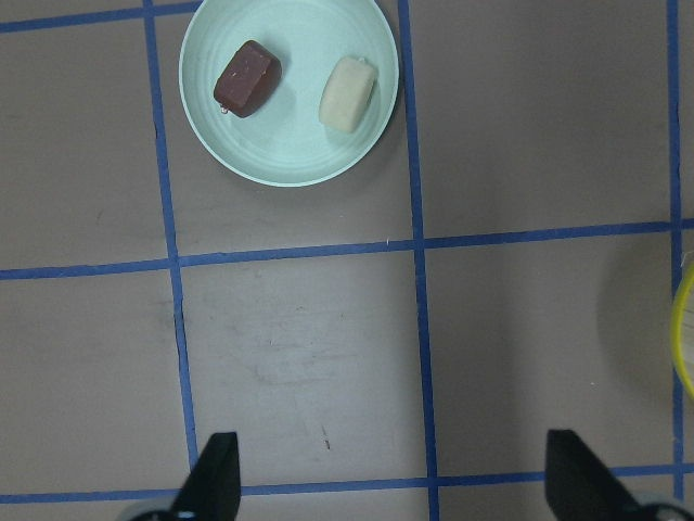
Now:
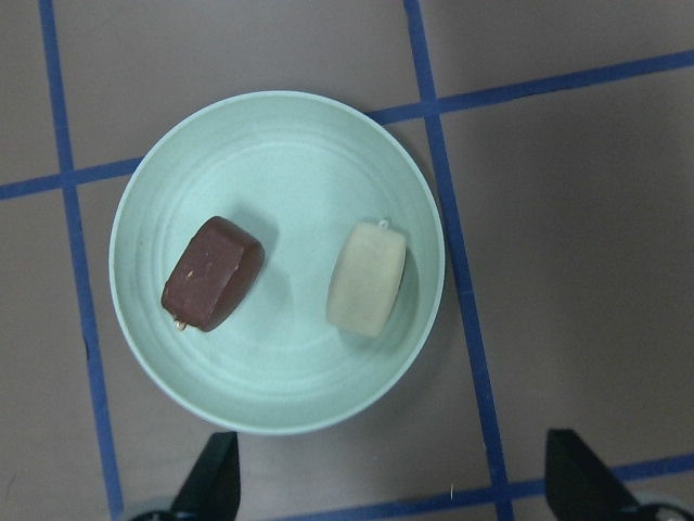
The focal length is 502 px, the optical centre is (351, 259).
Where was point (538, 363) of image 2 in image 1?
[451, 163]
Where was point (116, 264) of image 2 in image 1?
[183, 69]
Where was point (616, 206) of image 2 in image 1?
[514, 65]
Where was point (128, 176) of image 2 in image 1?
[193, 12]
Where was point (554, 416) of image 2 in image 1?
[457, 198]
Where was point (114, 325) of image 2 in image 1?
[176, 115]
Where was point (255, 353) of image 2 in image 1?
[269, 141]
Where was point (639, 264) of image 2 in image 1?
[523, 104]
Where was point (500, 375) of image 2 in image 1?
[426, 169]
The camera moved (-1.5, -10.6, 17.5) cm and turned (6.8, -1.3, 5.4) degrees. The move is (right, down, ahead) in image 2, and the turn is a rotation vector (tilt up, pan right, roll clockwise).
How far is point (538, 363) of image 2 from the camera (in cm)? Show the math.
Match in image 1: (451, 163)
Lens distortion: small
Without the rotation = (451, 163) rotated by (-6.8, 1.3, -5.4) degrees = (455, 214)
Parallax in y = 214 - 363 = -149 px
Pixels from centre = 214 - 259 = -45 px
Depth = (focal length · move down - pixels from centre · move ahead) / parallax = (502 · (-10.6) - (-45) · 17.5) / (-149) = (-5321.2 - (-787.5)) / (-149) = -4533.7 / (-149) = 30.4 cm
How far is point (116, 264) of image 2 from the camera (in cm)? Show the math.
Match in image 1: (183, 69)
Lens distortion: small
Without the rotation = (183, 69) rotated by (-6.8, 1.3, -5.4) degrees = (187, 151)
Parallax in y = 151 - 264 = -113 px
Pixels from centre = 151 - 259 = -108 px
Depth = (focal length · move down - pixels from centre · move ahead) / parallax = (502 · (-10.6) - (-108) · 17.5) / (-113) = (-5321.2 - (-1890)) / (-113) = -3431.2 / (-113) = 30.4 cm
